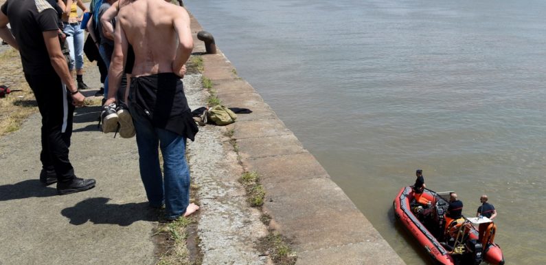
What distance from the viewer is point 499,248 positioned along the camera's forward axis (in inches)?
264

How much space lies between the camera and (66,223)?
4.19 m

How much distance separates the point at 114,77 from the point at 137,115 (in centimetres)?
35

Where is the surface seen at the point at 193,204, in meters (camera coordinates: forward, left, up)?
(4.30, 0.64, -0.58)

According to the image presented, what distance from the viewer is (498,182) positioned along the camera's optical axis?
9539mm

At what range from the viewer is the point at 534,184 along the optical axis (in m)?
9.45

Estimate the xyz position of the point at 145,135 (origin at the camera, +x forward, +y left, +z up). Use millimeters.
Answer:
(3965, 951, -20)

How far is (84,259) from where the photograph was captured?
3.68 meters

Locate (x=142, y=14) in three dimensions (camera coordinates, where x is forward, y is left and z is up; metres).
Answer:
(3.71, 0.91, 0.82)

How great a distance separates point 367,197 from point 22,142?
533 cm

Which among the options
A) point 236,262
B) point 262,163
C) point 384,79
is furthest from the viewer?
point 384,79

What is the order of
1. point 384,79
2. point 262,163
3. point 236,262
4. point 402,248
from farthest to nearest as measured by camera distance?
point 384,79 → point 402,248 → point 262,163 → point 236,262

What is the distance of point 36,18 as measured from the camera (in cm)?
425

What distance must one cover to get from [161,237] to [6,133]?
12.1 feet

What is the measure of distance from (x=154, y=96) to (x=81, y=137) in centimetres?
297

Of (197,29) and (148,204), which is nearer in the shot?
(148,204)

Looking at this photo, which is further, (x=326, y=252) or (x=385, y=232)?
(x=385, y=232)

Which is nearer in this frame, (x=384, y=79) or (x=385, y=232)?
(x=385, y=232)

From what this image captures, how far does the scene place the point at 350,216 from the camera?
14.0ft

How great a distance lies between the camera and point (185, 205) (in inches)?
161

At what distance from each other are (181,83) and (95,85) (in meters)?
5.95

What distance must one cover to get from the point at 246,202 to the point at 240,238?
0.63 m

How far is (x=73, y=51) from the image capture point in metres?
8.19
